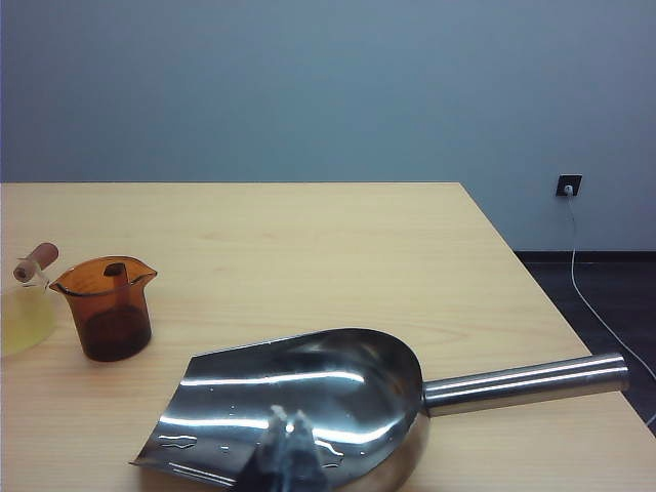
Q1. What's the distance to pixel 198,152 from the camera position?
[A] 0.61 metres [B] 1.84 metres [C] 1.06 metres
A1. B

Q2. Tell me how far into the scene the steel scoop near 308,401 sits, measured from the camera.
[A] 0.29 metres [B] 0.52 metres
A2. A

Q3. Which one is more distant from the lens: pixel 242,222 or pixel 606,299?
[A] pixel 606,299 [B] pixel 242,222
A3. A

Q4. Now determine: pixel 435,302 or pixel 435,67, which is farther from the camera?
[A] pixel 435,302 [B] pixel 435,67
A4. B

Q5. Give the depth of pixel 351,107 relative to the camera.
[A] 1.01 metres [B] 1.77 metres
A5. B

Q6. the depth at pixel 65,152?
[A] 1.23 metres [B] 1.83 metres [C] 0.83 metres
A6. B

